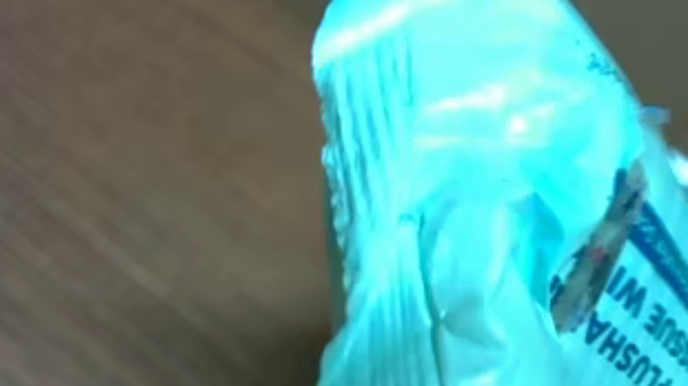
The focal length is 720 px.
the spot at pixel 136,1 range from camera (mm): 254
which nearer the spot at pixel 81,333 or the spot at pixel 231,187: spot at pixel 81,333
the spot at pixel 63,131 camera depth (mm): 218
